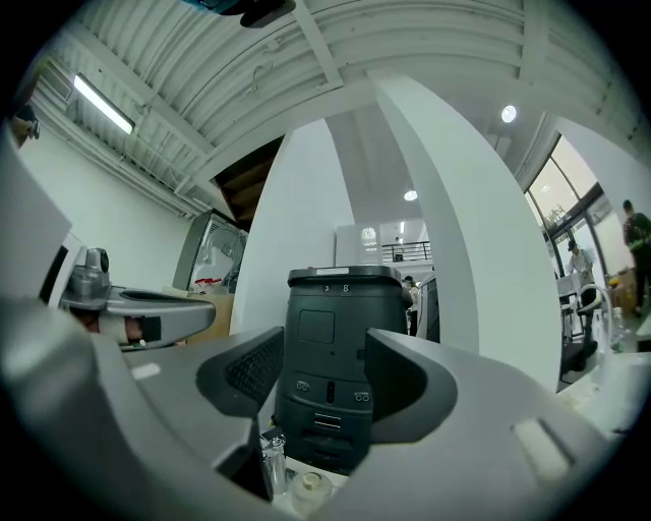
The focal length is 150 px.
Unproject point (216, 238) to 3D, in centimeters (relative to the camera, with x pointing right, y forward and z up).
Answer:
(-109.3, 135.3, 17.8)

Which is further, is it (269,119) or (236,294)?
(269,119)

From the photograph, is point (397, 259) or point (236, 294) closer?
point (236, 294)

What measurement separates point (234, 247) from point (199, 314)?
169.5 centimetres

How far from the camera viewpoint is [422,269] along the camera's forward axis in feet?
14.405

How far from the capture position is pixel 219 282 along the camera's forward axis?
106.7cm

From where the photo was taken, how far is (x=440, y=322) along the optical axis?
0.369 meters

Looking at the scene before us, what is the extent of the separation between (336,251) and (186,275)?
1.573 meters

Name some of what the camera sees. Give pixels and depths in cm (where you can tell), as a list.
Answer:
- chrome tap (272, 456)
- tall dark machine (341, 346): 51.7 cm

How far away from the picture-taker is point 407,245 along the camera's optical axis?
217.39 inches

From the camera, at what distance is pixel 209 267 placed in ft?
4.090

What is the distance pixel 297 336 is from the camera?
59.5 centimetres

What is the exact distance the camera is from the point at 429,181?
0.359 metres

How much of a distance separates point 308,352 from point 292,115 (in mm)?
1711

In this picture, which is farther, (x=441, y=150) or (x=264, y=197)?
(x=264, y=197)

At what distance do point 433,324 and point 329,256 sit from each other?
4.011ft

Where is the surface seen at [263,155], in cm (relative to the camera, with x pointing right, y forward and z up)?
(-75.9, 163.4, 125.1)

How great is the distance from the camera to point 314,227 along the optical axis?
143.5 cm
